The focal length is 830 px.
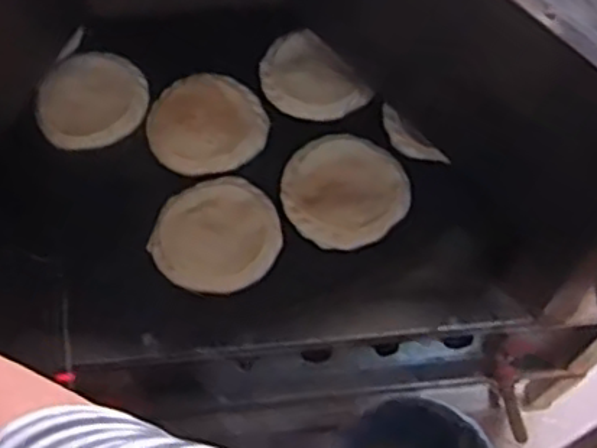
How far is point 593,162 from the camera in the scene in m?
0.798

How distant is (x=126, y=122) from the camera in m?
0.977

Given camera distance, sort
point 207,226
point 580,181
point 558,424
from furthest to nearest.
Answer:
point 558,424, point 207,226, point 580,181

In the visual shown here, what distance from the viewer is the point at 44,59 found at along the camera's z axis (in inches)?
36.80

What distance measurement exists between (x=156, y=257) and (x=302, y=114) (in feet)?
0.803

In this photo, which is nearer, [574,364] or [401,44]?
[401,44]

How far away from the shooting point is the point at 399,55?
97.3 centimetres

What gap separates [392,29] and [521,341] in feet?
1.522

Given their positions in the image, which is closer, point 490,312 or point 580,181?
point 580,181

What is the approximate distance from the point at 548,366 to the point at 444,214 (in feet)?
1.312

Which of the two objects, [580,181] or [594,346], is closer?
[580,181]

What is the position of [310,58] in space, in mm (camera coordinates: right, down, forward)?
(14, -199, 1004)

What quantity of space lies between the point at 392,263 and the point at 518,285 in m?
0.136

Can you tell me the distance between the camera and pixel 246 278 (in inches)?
35.02

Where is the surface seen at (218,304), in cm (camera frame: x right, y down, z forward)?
(-8.8, 8.9, 92.0)

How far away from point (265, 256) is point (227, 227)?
5.1 cm

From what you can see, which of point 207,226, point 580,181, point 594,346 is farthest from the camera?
point 594,346

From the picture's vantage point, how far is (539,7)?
2.092ft

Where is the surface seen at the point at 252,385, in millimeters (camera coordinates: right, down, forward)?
(-67, 233, 1203)

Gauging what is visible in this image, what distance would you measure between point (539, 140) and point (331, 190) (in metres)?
0.226

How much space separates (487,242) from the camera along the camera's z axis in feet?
2.993

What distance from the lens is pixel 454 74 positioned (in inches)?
36.79

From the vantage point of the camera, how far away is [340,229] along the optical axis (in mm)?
912
